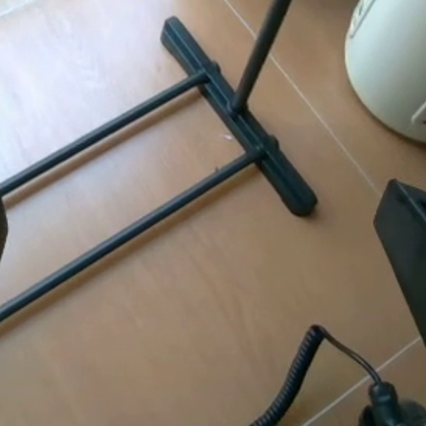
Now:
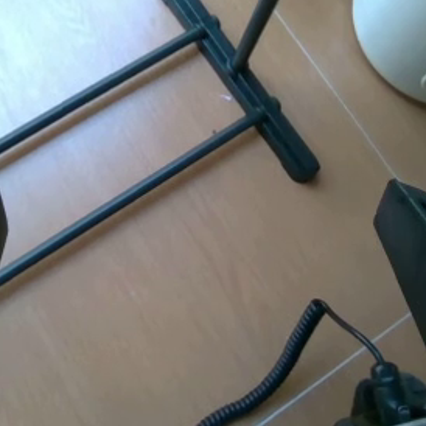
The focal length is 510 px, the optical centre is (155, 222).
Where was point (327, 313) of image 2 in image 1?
[326, 338]
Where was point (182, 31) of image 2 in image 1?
[185, 77]
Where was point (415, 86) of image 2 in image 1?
[406, 124]
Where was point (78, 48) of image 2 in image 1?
[88, 93]
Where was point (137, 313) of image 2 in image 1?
[143, 341]
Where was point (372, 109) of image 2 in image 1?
[366, 147]
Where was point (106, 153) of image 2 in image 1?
[114, 189]
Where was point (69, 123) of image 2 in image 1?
[79, 161]
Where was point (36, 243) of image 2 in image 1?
[46, 273]
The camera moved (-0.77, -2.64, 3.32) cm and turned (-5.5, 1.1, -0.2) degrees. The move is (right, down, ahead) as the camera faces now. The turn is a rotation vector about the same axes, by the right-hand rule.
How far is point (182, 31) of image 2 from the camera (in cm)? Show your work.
In image 1: (185, 77)
Lens distortion: small
With the camera's turn undone = (185, 77) rotated by (5.5, -1.1, 0.2) degrees = (177, 23)
Disparity in y = 23 - 31 = -8 px, too small to triangulate
Depth by eye ≈ 79.7 cm
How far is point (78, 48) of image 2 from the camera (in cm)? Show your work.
In image 1: (88, 93)
Lens distortion: small
With the camera's turn undone = (88, 93) rotated by (5.5, -1.1, 0.2) degrees = (76, 39)
Disparity in y = 39 - 48 = -9 px, too small to triangulate
Depth by eye ≈ 77.9 cm
